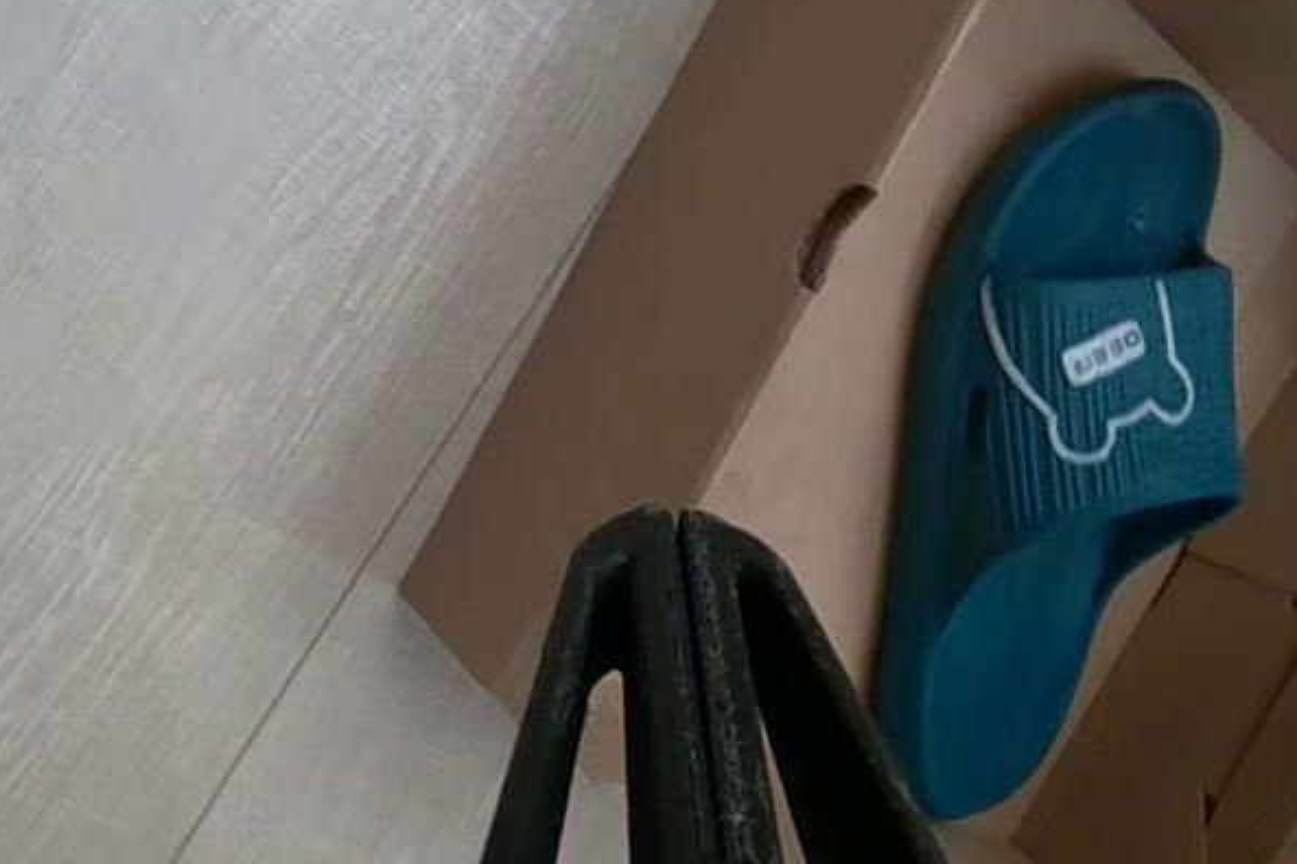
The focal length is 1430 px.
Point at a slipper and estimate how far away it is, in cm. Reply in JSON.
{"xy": [1068, 466], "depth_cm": 48.4}
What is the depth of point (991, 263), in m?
0.477
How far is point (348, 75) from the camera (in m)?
0.385
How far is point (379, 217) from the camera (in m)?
0.402
